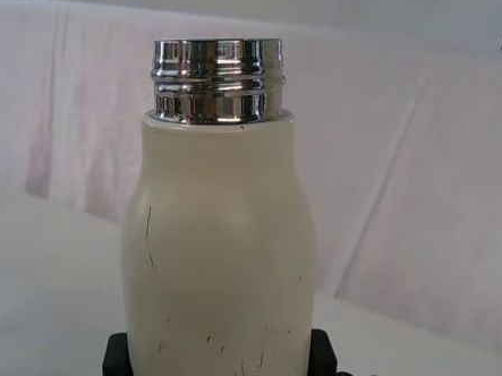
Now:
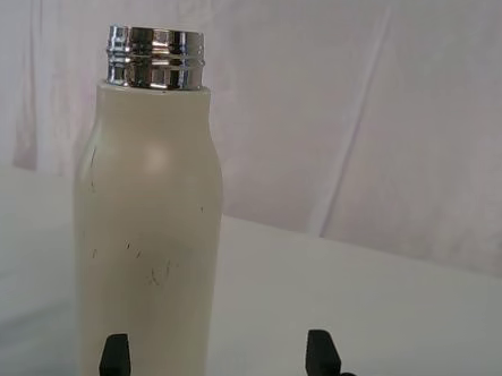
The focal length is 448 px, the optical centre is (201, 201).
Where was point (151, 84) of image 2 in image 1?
moved
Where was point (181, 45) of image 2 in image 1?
moved
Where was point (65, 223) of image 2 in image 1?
[72, 266]
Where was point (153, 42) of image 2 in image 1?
moved
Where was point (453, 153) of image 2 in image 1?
[484, 224]
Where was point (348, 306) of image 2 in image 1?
out of view
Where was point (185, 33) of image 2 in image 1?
moved
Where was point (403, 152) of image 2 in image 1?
[431, 218]
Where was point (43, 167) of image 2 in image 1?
[55, 192]
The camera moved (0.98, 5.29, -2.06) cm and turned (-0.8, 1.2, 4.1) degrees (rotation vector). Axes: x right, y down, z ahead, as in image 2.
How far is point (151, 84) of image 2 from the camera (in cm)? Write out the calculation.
In image 1: it moved, so can't triangulate
Depth by eye ~ 16.1 cm
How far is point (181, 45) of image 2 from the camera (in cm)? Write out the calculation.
In image 1: it moved, so can't triangulate
Depth by eye ~ 16.2 cm
